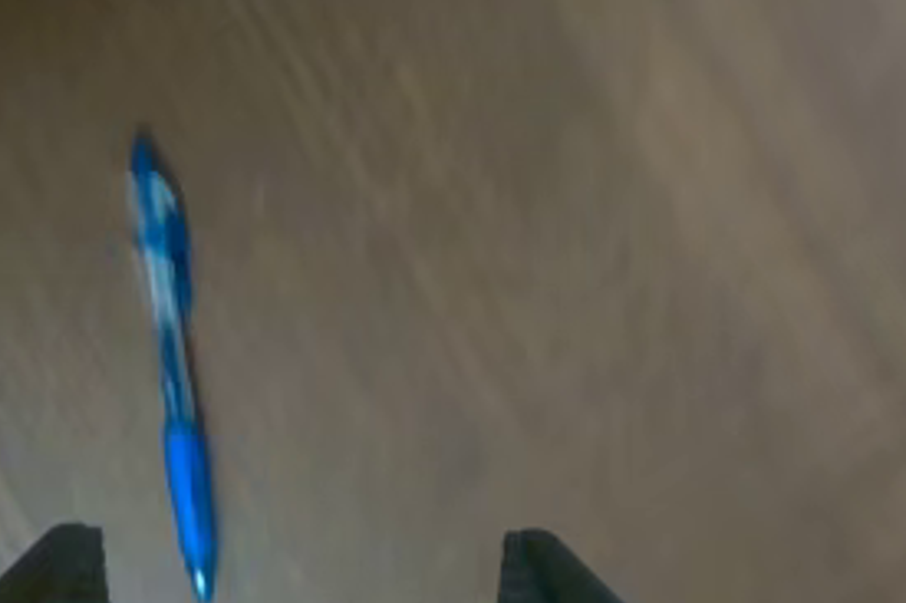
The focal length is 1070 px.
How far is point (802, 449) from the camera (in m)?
0.379
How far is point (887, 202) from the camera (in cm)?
38.9
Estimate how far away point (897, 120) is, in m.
0.391
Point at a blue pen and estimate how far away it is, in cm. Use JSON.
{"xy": [166, 238], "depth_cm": 33.6}
